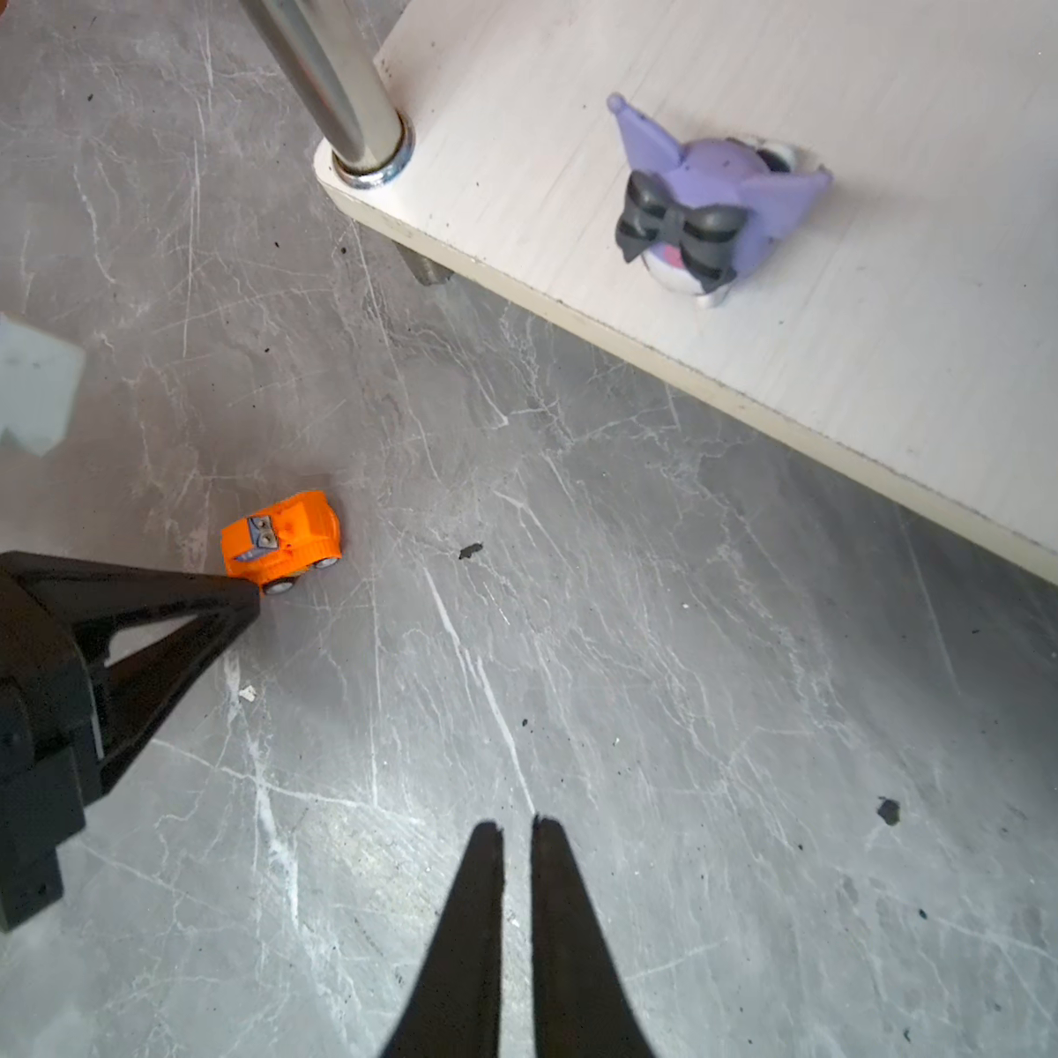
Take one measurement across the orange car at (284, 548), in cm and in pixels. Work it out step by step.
Physical size ≈ 3.0 cm
Opposite edges: (266, 508), (297, 576)
Apparent size = √((297 - 266)² + (576 - 508)²) = 75 px
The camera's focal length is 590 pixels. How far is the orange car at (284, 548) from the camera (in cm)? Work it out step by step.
Distance = focal length × physical size / apparent size = 590 × 3.0 / 75 = 23.6 cm
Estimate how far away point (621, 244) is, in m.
0.148
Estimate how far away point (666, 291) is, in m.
0.175
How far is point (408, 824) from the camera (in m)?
0.226
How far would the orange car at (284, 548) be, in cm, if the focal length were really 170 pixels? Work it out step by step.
Distance = focal length × physical size / apparent size = 170 × 3.0 / 75 = 6.8 cm
